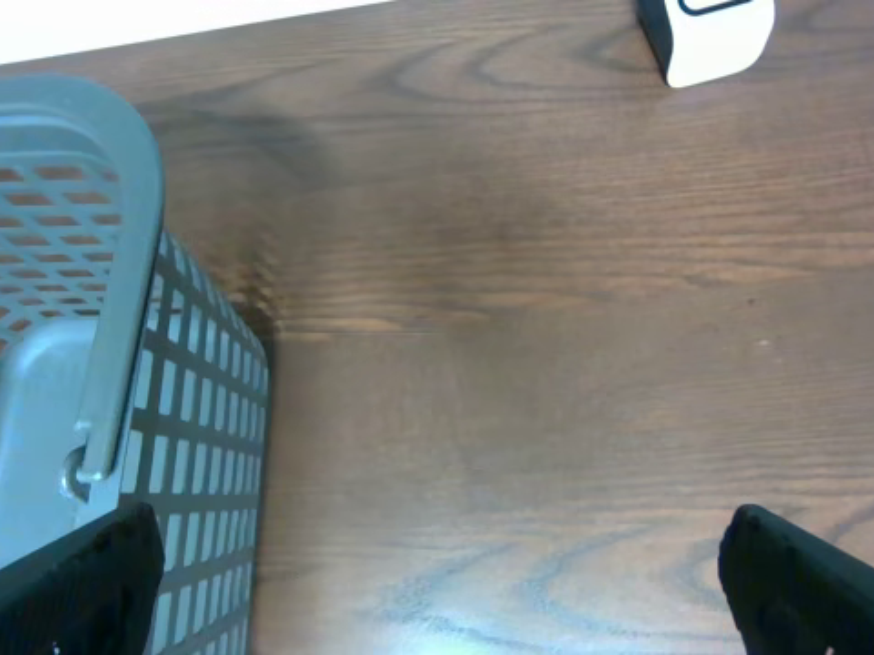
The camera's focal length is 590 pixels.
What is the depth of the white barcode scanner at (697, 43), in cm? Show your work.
Physical span ≈ 9.6 cm
Edges: (650, 43), (765, 43)
Span in pixels = 765 - 650 = 115 px
Depth = focal length * physical span / span in pixels = 590 * 9.6 / 115 = 49.3 cm
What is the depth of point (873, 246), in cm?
48.8
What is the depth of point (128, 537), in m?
0.093
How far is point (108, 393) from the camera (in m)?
0.210
